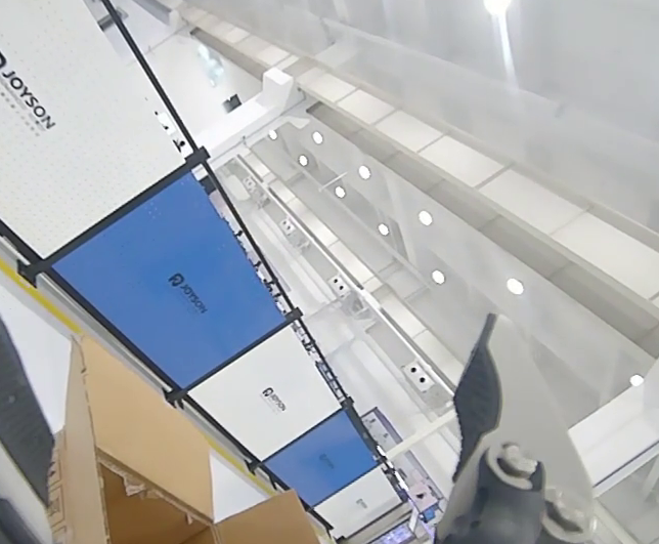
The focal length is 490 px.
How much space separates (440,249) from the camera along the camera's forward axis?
430.14 inches

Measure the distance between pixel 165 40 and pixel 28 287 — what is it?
458.66 inches

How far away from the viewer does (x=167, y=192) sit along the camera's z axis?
8.472 feet

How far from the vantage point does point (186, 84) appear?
466.14 inches

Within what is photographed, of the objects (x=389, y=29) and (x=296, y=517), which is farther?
(x=389, y=29)

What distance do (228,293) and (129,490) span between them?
2.69m

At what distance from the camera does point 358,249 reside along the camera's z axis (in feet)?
39.25

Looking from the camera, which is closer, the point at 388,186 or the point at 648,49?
the point at 648,49

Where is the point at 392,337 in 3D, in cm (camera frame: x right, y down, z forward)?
(132.3, 141.0, 1087.1)

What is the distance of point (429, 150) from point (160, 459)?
1024.0 cm

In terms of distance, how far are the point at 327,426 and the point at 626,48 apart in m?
7.08

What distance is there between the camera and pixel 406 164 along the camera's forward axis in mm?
11104

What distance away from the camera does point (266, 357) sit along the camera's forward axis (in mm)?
3670

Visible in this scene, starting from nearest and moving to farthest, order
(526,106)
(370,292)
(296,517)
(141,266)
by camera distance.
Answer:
(296,517) < (141,266) < (526,106) < (370,292)

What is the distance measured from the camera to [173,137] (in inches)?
97.19

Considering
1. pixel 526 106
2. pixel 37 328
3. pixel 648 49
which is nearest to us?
pixel 37 328

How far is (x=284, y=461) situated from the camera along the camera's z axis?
15.160ft

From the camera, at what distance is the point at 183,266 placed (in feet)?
9.47

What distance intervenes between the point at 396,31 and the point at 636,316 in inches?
265.82

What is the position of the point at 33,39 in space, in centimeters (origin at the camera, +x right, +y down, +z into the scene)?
(-127.2, -102.3, 193.4)

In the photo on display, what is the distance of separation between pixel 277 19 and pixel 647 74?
26.896ft

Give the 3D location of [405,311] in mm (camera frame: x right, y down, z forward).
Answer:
(1639, 885, 11209)
